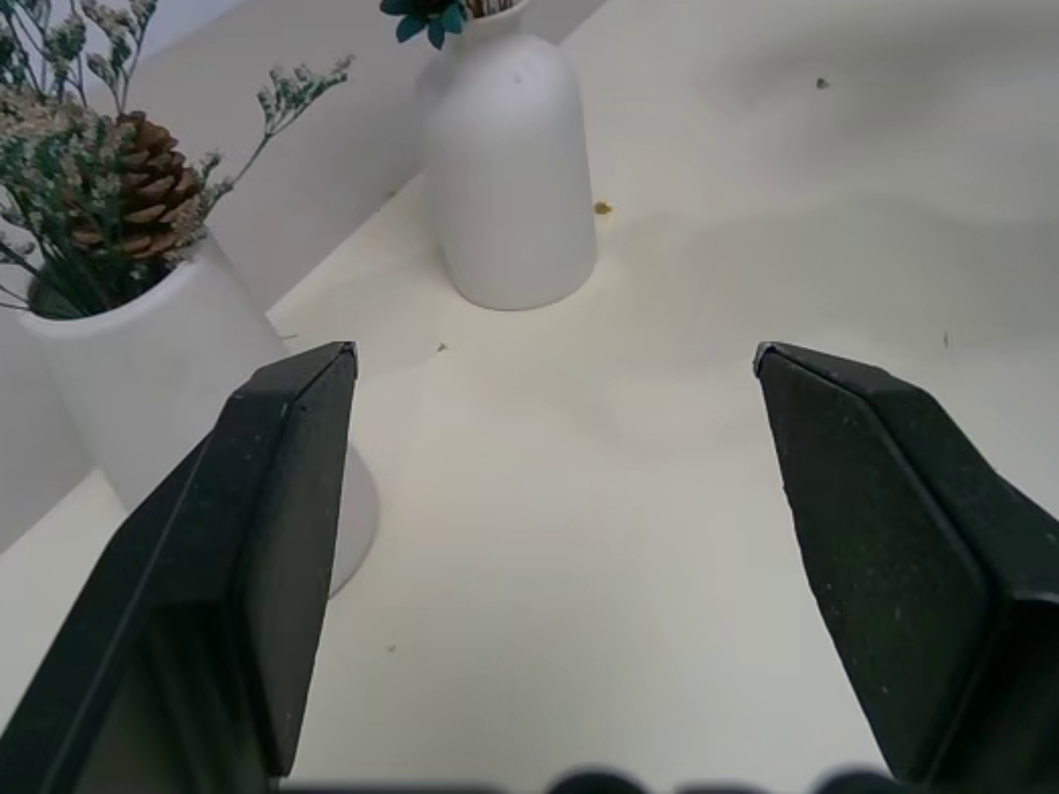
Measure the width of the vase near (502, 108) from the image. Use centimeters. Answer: I'd put it at 7.0cm.
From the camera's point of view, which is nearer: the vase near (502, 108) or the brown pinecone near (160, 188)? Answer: The closer one is the brown pinecone.
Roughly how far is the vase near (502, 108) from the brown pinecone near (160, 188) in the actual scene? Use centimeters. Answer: Around 15.3cm.
